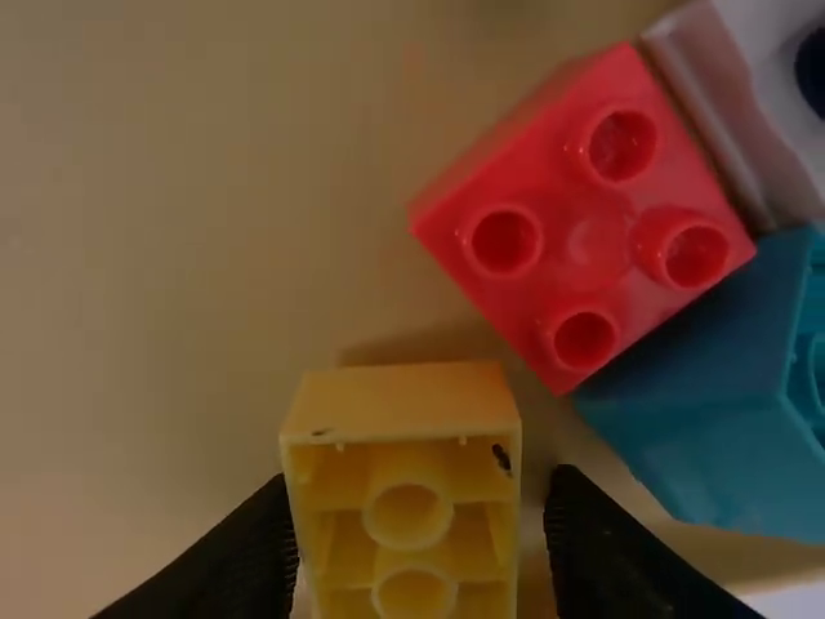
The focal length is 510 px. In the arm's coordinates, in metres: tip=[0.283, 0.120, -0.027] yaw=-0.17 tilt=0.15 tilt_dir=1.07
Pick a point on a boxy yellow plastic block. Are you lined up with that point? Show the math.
Boxy yellow plastic block: at (401, 397)
Where the gripper would land: (426, 497)
Gap right in the picture ~ -0.005 m
Gap up in the picture ~ 0.028 m
Picture right, in the arm's axes = (cos(yaw), sin(yaw)) = (cos(-0.17), sin(-0.17)) = (0.986, -0.169)
Picture up, in the arm's axes = (-sin(yaw), cos(yaw)) = (0.169, 0.986)
Move = gap right * picture right + gap up * picture up = -0.005 * (0.986, -0.169) + 0.028 * (0.169, 0.986) = (0.000, 0.028) m
Goal = tip + move = (0.283, 0.120) + (0.000, 0.028) = (0.283, 0.148) m
Distance to move = sqrt(0.000**2 + 0.028**2) = 0.028 m
Lined up (within 0.02 m)? 0.028 >= 0.02, so no
